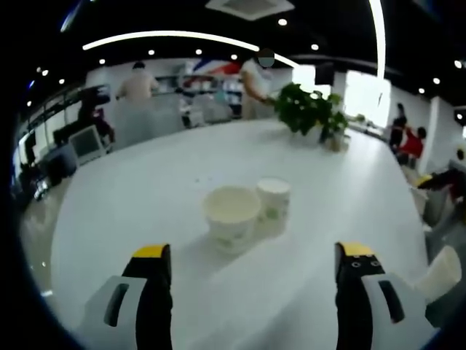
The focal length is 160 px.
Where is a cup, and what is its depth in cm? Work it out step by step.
Pixel: (231, 207)
Edges: (207, 219), (255, 219)
Size in pixels = 255 − 207 = 48 px
Physical size ≈ 5.8 cm
Depth = focal length × physical size ÷ size in pixels = 160 × 5.8 ÷ 48 = 19.3 cm
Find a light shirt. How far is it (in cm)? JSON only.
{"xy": [136, 87], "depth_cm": 133.7}
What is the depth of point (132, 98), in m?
1.367
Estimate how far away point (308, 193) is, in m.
0.360
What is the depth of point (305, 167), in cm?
48.8
